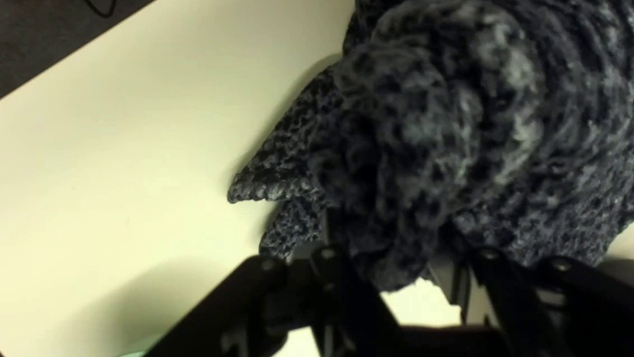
Now determine: the surface at (278, 236) or the surface at (422, 253), which is farther from the camera? The surface at (278, 236), by depth.
Give me the range from the camera to the surface at (176, 45). Use cm. 36.7 centimetres, roughly.
Which is the far one, the surface at (42, 253) or the surface at (38, 38)? I'd go with the surface at (38, 38).
Estimate depth: the surface at (65, 111). Use cm. The camera is 38.0 centimetres from the surface at (65, 111).
How far does the camera sit from the surface at (413, 287) (cm)? The camera is 42.9 centimetres from the surface at (413, 287).
